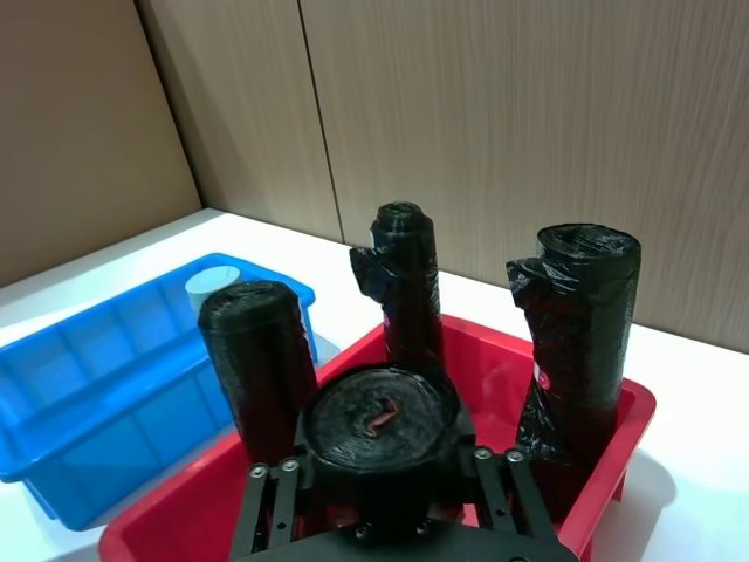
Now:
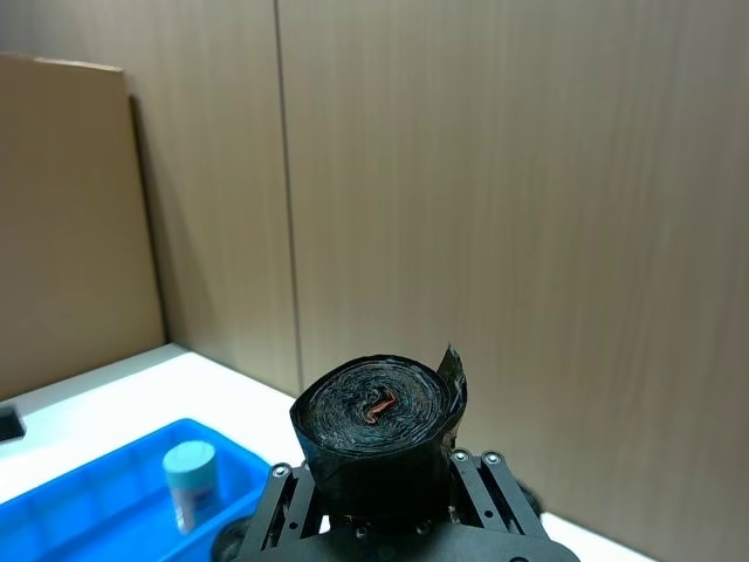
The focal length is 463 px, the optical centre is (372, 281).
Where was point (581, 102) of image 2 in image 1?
out of view
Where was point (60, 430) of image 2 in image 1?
[104, 288]
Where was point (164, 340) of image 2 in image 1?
[200, 206]
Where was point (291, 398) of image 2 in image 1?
[332, 242]
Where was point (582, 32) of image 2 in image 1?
out of view
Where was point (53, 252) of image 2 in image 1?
[63, 110]
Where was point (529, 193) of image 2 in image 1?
out of view
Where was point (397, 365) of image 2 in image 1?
on the gripper
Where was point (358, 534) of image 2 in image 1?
on the gripper
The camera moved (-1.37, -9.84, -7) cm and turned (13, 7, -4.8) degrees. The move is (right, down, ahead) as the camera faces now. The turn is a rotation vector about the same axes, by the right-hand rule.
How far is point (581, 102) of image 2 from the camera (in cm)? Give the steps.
Same point in image 1: out of view, so can't triangulate
Estimated depth ~ 38.2 cm
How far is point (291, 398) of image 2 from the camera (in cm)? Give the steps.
Same point in image 1: (332, 242)
Lens distortion: small
Without the rotation = (332, 242) rotated by (-13, -7, 4.8) degrees = (273, 342)
Disparity in y = 342 - 398 = -56 px
Pixels from centre = 342 - 281 = 61 px
Depth = (focal length * move down - pixels from centre * move ahead) / disparity = (463 * (-9.84) - 61 * (-7)) / (-56) = (-4555.92 - (-427)) / (-56) = -4128.92 / (-56) = 73.7 cm
